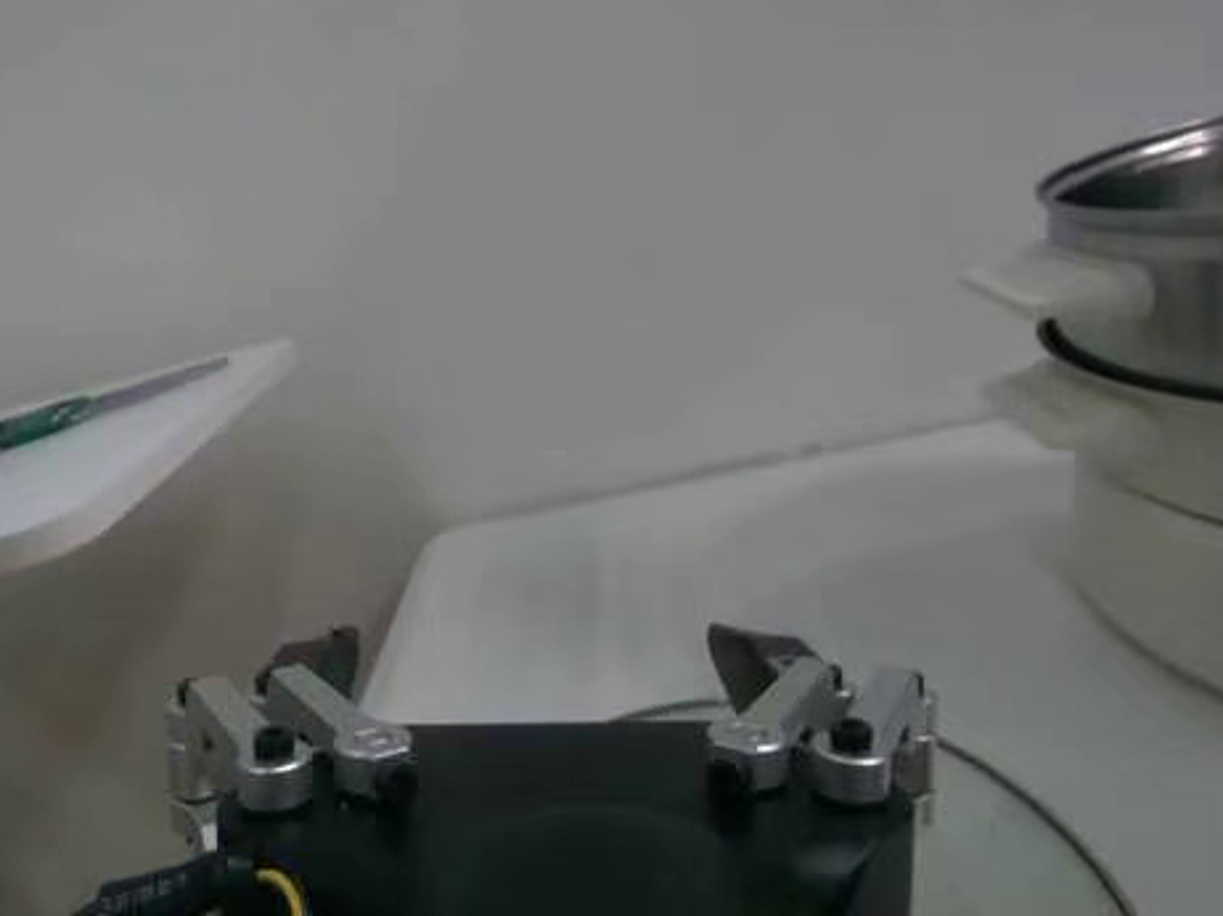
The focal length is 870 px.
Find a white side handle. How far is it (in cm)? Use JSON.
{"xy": [1054, 284], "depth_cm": 36.1}
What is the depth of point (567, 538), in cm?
69.5
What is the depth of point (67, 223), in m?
0.706
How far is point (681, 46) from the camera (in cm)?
63.3
